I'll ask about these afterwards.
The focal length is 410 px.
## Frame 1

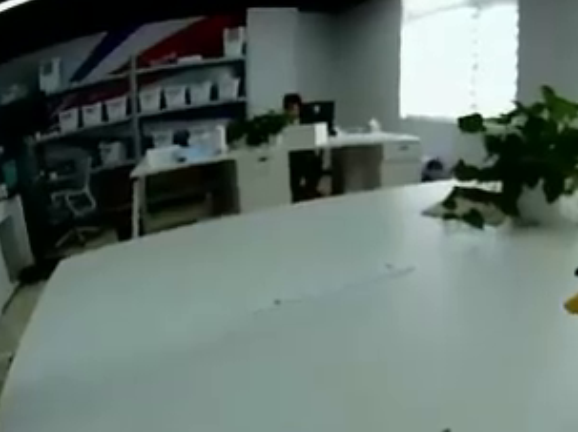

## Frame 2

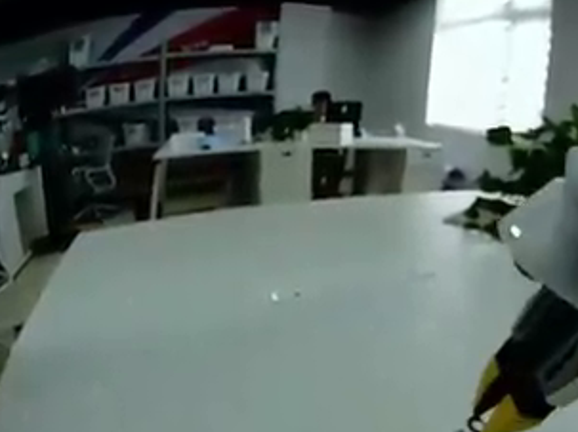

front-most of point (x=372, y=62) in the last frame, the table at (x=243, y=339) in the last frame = The table at (x=243, y=339) in the last frame.
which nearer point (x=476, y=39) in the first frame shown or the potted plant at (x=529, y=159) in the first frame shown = The potted plant at (x=529, y=159) in the first frame shown.
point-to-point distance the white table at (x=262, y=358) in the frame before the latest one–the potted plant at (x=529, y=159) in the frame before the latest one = 74.7 cm.
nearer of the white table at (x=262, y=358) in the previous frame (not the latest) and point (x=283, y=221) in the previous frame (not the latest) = The white table at (x=262, y=358) in the previous frame (not the latest).
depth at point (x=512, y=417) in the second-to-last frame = 31.7 cm.
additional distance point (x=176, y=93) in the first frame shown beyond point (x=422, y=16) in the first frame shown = 124.2 cm.
